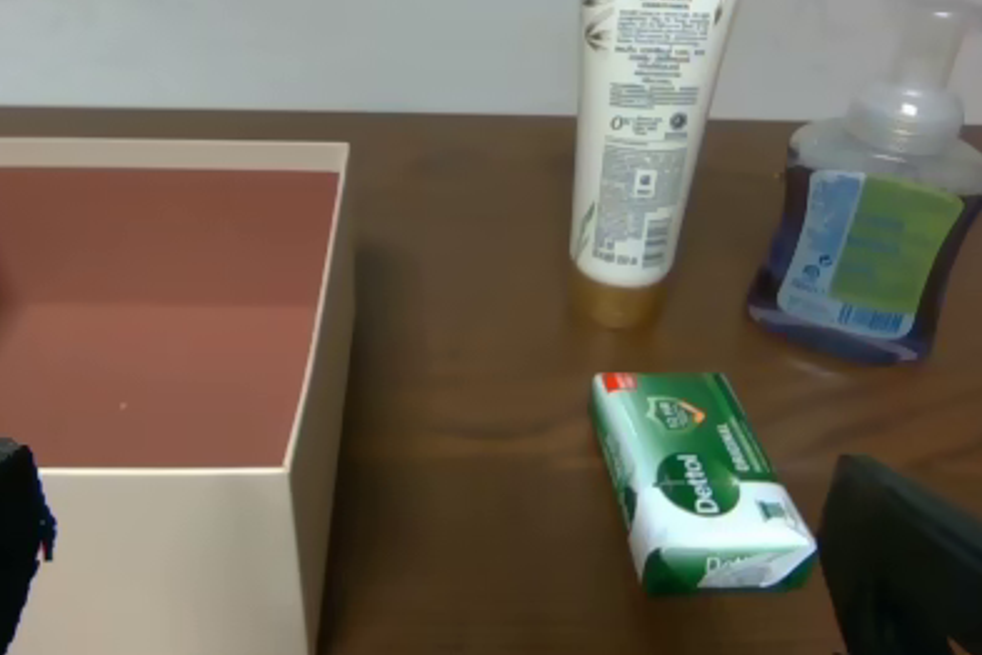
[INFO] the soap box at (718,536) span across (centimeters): 5.5
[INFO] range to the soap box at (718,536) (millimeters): 262
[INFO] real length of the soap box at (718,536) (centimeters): 8.4
